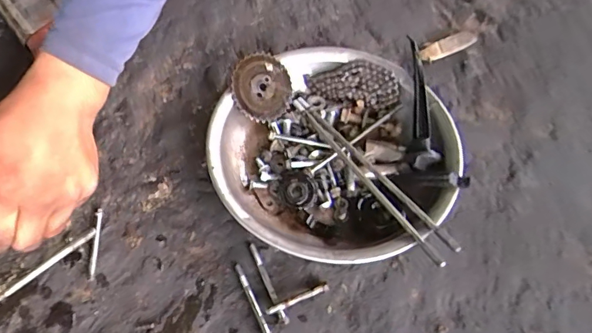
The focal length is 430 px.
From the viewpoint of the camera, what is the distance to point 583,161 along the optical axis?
43.8 centimetres

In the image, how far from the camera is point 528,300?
0.369 meters

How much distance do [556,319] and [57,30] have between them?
1.423 ft

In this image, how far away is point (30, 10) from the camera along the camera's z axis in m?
0.394

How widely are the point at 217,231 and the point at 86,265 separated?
11.3cm

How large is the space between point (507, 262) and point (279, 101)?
0.239m

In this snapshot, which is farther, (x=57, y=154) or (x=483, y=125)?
(x=483, y=125)

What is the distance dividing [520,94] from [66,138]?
1.378 feet

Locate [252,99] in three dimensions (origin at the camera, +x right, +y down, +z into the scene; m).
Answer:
(-0.043, -0.062, 0.406)

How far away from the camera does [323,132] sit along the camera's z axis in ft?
1.346

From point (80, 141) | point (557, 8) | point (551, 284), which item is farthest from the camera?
point (557, 8)

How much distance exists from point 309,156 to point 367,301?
0.136m

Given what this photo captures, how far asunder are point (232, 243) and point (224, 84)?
0.565 ft

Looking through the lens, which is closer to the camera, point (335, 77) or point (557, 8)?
point (335, 77)

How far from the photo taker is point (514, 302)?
367mm

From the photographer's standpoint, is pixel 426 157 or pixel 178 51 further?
pixel 178 51

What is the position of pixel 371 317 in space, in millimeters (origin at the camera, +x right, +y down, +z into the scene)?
(57, 120, 350)

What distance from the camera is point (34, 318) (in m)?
0.313

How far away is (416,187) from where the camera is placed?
0.384 metres

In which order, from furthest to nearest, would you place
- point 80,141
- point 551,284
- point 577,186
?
1. point 577,186
2. point 551,284
3. point 80,141

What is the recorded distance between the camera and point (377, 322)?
34.9cm

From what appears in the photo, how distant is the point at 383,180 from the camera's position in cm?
37.5

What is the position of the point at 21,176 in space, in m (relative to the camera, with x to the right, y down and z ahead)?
(-0.184, 0.006, 0.265)
